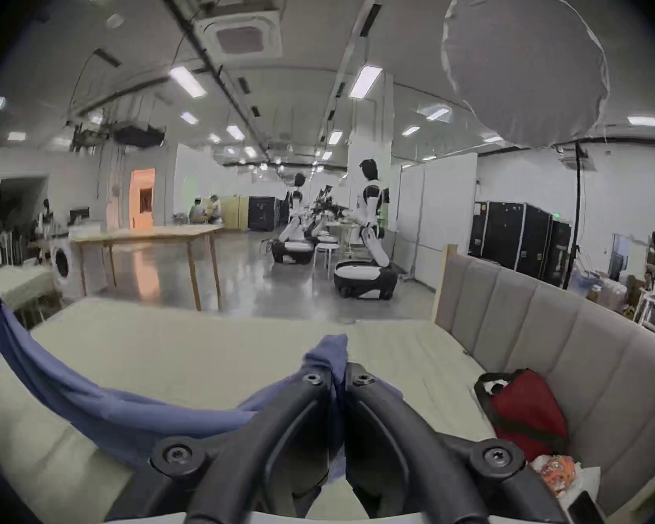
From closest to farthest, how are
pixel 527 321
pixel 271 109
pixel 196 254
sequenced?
1. pixel 527 321
2. pixel 196 254
3. pixel 271 109

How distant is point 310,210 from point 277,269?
1.08 m

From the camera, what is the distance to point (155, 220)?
5.62 meters

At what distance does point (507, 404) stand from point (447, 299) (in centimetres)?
56.4

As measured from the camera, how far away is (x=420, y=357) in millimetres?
678

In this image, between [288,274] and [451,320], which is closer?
[451,320]

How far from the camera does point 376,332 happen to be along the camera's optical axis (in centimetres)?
86.3

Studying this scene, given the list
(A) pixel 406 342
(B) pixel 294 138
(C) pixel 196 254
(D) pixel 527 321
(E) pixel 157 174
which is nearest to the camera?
(D) pixel 527 321

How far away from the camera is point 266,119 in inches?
296.38

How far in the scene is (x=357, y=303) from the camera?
229.0 cm

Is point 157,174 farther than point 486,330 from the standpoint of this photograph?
Yes

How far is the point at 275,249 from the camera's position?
3611 millimetres

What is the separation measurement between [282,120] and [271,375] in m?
9.32

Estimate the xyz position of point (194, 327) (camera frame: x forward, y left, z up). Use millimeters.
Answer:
(779, 542, -257)

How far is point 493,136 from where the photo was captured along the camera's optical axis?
5884 mm

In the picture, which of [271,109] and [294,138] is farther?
[294,138]

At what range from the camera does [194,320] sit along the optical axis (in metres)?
0.83

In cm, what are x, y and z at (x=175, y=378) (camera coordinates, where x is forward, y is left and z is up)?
(48.5, 44.0, -32.4)

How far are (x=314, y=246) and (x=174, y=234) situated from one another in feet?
8.38

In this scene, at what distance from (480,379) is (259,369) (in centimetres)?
65.4

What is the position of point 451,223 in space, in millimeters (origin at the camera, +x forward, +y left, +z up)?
(2362, -1465, 468)

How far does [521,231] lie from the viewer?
2620mm

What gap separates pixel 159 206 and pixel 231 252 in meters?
3.62
